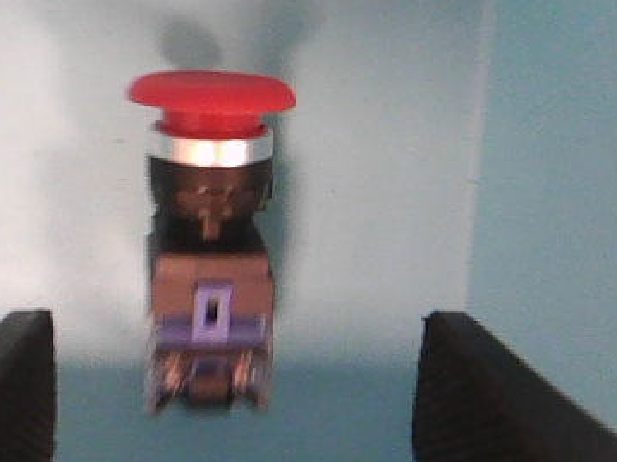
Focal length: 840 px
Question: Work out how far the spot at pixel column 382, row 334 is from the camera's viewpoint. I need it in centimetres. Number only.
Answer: 25.1

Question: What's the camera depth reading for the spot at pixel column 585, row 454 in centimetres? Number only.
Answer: 8.4

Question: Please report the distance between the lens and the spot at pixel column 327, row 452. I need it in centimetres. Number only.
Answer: 25.6

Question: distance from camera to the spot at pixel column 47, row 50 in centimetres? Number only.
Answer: 21.8

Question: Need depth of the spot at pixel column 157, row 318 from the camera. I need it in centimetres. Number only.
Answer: 20.2

